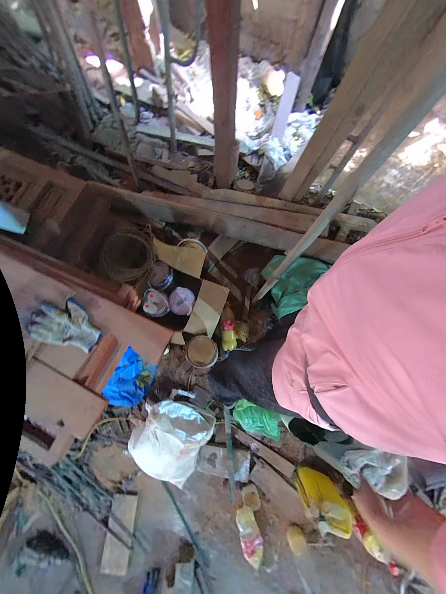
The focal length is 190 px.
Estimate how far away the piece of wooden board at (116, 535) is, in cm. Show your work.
Edges: (126, 493), (112, 576)
Actual span ≈ 45.8 cm
Span in the image = √((126 − 112)² + (576 − 493)²) = 84 px
Distance = focal length × actual span / span in the image = 190 × 45.8 / 84 = 103.6 cm
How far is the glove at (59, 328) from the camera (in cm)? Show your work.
Edges: (27, 330), (100, 330)
Actual span ≈ 22.4 cm
Span in the image = 100 − 27 = 73 px
Distance = focal length × actual span / span in the image = 190 × 22.4 / 73 = 58.3 cm
